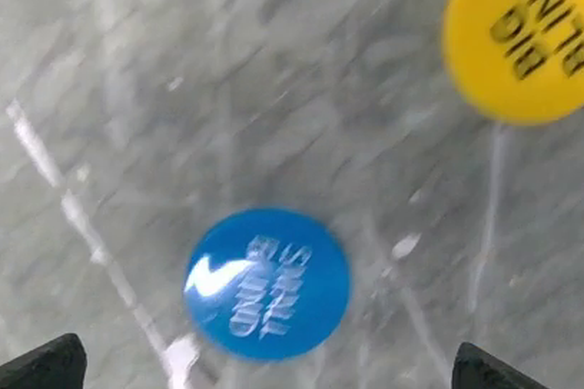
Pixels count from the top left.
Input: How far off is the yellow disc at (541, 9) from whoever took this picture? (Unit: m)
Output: 0.16 meters
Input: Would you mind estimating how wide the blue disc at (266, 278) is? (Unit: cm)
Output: 5 centimeters
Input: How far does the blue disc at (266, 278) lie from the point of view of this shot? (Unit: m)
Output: 0.18 meters
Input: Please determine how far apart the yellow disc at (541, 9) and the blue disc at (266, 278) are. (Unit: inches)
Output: 4 inches
